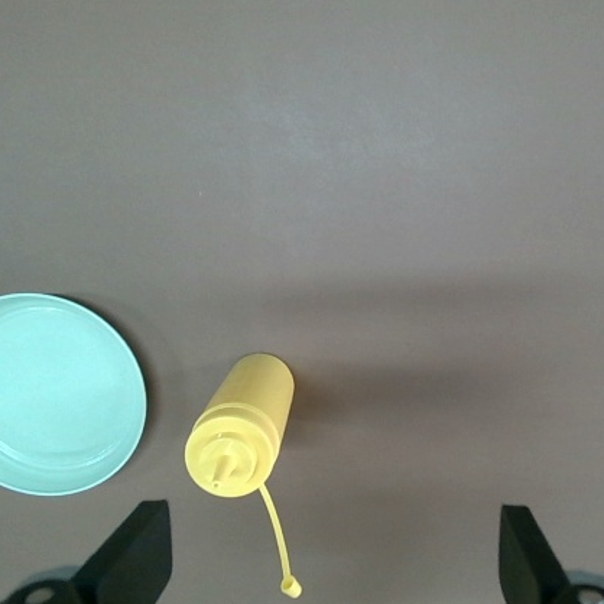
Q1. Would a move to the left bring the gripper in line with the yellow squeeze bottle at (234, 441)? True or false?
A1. True

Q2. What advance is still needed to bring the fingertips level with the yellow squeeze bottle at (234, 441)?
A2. 21.4 cm

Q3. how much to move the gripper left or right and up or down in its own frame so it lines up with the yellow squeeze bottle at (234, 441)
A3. 8.5 cm to the left, 5.3 cm down

